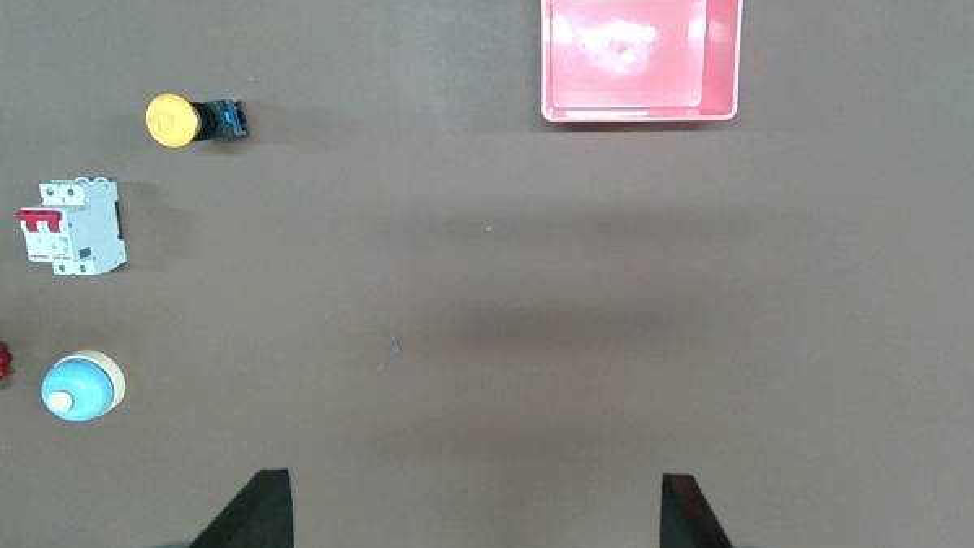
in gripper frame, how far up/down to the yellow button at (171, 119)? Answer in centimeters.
It's 12.9 cm up in the gripper's frame.

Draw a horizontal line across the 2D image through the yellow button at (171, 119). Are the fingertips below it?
Yes.

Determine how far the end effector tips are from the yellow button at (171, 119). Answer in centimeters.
Distance is 42.1 cm.

